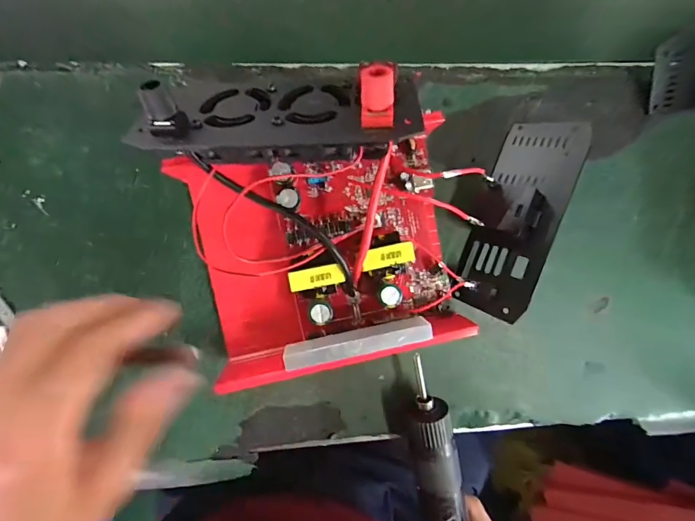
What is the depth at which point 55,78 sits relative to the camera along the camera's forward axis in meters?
0.249

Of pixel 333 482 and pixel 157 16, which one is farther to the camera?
pixel 157 16

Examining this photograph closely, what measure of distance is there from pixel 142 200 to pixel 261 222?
0.281 feet

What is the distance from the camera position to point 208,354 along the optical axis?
10.61 inches

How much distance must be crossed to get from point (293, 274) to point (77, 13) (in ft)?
5.837

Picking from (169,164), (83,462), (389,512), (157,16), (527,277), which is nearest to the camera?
(83,462)

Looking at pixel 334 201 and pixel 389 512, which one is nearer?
pixel 334 201

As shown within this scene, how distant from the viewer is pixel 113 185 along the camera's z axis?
0.842ft

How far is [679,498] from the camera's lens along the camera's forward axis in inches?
27.86

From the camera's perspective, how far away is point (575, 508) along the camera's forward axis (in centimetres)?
95.2

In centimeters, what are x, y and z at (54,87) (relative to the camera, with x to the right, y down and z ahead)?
(-19.7, -11.7, 24.9)

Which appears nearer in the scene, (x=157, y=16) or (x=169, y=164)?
(x=169, y=164)

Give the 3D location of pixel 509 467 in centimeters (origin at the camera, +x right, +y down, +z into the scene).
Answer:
(41.8, 53.6, 95.4)

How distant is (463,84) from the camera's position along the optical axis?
0.273 meters

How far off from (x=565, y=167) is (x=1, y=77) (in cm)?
38.2

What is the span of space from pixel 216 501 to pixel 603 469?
1008 millimetres

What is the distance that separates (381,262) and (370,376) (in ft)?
0.341

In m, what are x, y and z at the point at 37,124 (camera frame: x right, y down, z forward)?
(-0.210, -0.092, 0.250)

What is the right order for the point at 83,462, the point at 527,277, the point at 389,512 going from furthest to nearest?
the point at 389,512
the point at 527,277
the point at 83,462

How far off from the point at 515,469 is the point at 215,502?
0.843 m

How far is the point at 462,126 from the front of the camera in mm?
278

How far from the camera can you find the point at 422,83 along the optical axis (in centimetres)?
27.0

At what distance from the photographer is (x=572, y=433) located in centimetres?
102.3
